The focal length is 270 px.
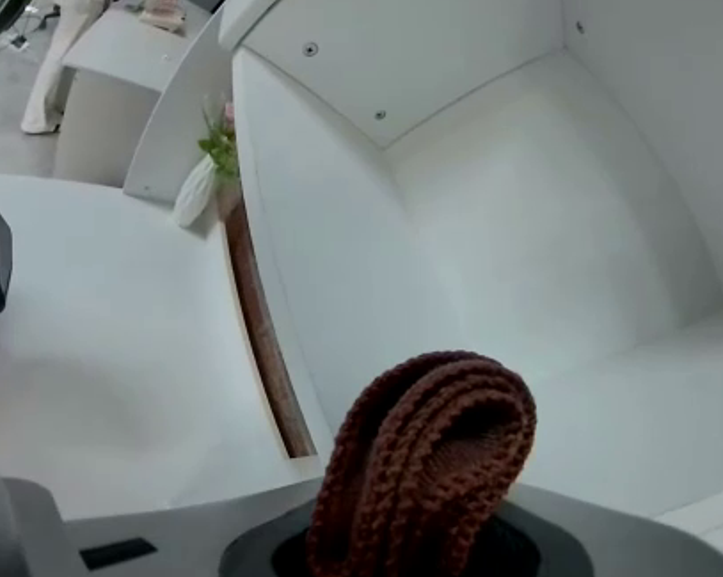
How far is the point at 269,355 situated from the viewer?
2.017 ft

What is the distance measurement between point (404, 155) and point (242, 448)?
62.7 cm

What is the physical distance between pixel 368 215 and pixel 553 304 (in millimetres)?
218

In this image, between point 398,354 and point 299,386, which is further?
point 398,354

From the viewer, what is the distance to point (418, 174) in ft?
1.19

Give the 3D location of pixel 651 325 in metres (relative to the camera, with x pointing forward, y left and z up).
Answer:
(0.180, -0.295, -0.025)

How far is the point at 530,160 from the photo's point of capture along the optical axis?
277 mm

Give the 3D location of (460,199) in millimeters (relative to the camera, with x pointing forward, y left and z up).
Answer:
(327, -123, 117)

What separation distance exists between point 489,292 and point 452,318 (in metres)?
0.06

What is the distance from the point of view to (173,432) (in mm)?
430

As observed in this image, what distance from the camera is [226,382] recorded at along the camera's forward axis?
1.848 ft

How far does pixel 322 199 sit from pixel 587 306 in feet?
0.92

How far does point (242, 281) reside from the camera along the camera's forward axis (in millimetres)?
649

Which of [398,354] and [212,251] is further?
[212,251]

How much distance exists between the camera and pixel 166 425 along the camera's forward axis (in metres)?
0.43

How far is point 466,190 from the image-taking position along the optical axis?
12.74 inches

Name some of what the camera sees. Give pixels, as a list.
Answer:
- dark red-brown knitted cloth [418,471]

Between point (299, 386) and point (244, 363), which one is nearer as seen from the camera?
point (299, 386)
